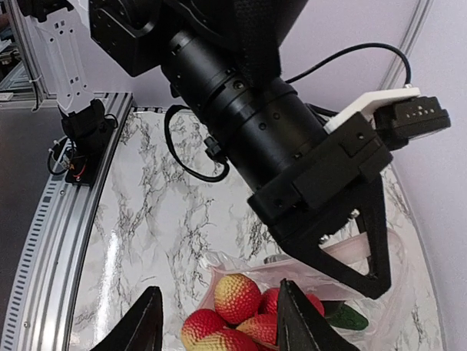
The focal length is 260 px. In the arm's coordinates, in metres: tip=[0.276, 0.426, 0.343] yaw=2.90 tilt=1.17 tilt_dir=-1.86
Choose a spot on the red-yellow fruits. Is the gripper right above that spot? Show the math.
Red-yellow fruits: at (236, 297)
Going straight down, the gripper lands at: (203, 324)
Error right in the image ≈ 0.024 m
Error up in the image ≈ 0.019 m
Image right, in the arm's axes = (cos(yaw), sin(yaw)) = (cos(2.90), sin(2.90)) = (-0.971, 0.239)
Image up, in the arm's axes = (-sin(yaw), cos(yaw)) = (-0.239, -0.971)
Move = error right × image right + error up × image up = 0.024 × (-0.971, 0.239) + 0.019 × (-0.239, -0.971) = (-0.028, -0.013) m
Target = tip + move = (0.276, 0.426) + (-0.028, -0.013) = (0.248, 0.413) m
Distance to move = √((-0.028)² + (-0.013)²) = 0.031 m
Lined up (within 0.02 m)? 0.031 ≥ 0.02, so no
